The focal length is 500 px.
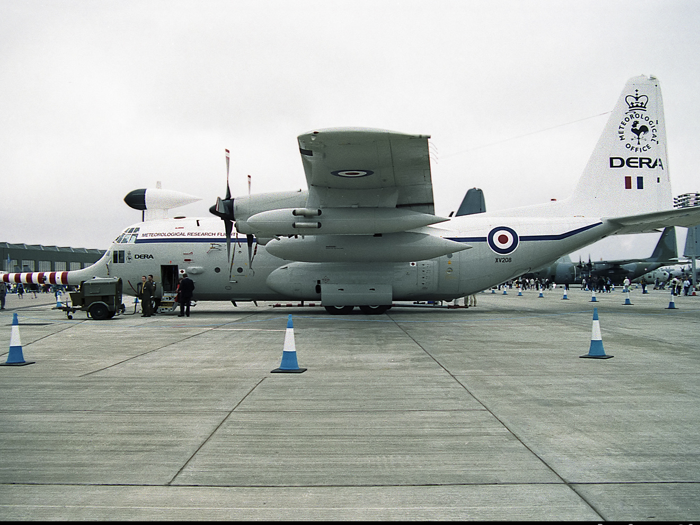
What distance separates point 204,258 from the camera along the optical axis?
1893 centimetres

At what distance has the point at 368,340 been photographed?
447 inches

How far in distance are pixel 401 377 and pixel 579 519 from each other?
14.3 feet

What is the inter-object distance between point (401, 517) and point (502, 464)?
1264 mm

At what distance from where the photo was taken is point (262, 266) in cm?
1860

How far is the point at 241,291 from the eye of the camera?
19.0 meters

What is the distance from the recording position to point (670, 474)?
369 cm

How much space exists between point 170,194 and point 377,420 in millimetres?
16778

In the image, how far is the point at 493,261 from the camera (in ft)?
58.4

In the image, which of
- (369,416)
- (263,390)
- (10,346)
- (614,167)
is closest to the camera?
(369,416)

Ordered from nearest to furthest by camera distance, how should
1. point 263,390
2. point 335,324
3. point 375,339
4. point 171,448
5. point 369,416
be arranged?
1. point 171,448
2. point 369,416
3. point 263,390
4. point 375,339
5. point 335,324

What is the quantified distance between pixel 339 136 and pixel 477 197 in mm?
24948

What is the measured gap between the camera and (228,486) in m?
3.61

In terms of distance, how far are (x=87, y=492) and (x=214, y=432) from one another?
56.8 inches

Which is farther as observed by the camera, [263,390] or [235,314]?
[235,314]

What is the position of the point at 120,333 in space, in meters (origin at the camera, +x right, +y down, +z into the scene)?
(-5.97, 1.85, 13.11)

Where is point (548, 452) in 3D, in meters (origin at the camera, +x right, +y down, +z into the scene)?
(1.70, 1.63, 4.24)

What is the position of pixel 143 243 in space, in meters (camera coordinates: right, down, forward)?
(-7.97, -0.74, 19.47)

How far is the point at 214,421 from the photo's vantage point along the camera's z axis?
208 inches

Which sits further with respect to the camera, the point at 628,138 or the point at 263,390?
the point at 628,138

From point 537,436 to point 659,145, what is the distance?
17664 mm

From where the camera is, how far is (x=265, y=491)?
3514 mm

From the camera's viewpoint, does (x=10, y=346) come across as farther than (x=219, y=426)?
Yes
